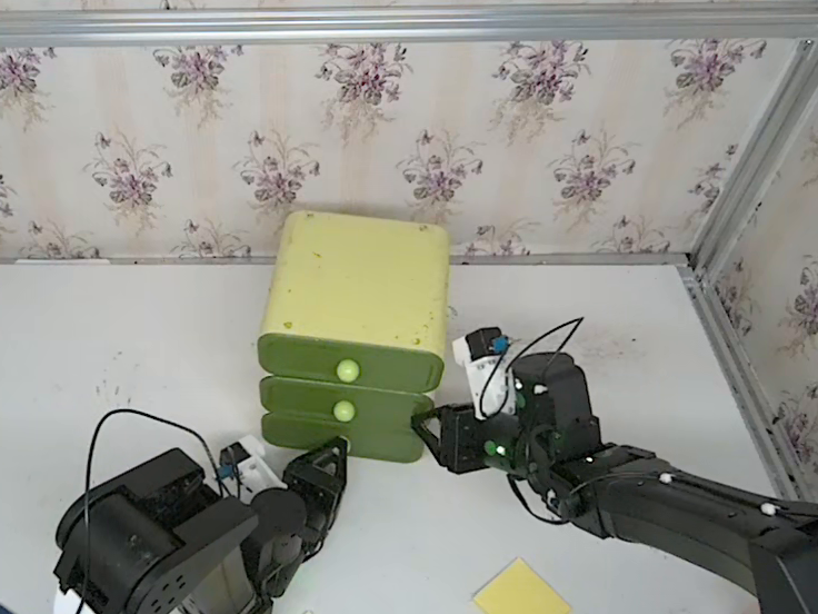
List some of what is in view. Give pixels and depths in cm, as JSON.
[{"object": "green three-drawer cabinet", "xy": [356, 308], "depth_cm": 88.3}]
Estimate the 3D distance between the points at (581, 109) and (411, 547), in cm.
62.4
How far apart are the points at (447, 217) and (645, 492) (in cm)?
67.6
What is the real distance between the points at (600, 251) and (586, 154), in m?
0.194
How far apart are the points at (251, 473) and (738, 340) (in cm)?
76.9
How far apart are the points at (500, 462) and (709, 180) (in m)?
0.651
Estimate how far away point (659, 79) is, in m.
1.059
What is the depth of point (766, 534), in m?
0.498
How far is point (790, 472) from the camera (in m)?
1.061
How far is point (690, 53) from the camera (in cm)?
103.6
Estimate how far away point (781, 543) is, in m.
0.483
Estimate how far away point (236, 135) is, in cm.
111.3
